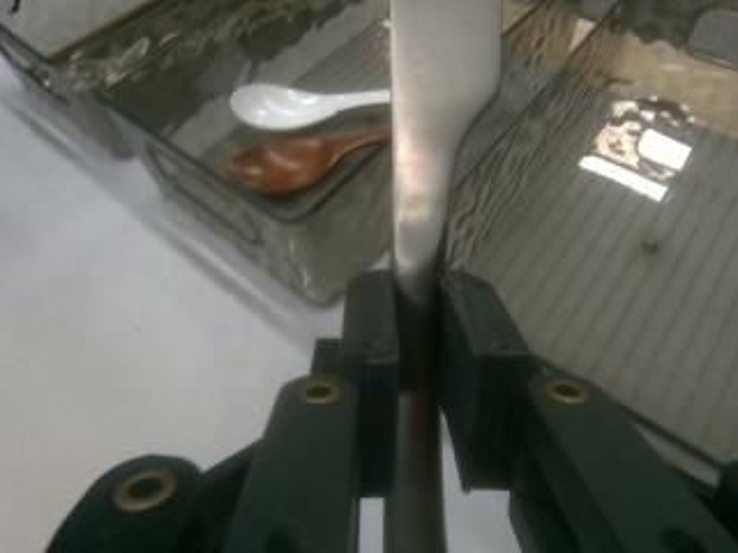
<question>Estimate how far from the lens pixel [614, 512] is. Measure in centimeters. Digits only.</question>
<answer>4.8</answer>
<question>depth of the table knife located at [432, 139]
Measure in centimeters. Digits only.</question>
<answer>8.8</answer>
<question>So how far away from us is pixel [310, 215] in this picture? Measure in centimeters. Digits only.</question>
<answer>20.2</answer>
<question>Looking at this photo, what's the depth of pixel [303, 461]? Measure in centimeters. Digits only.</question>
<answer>5.5</answer>
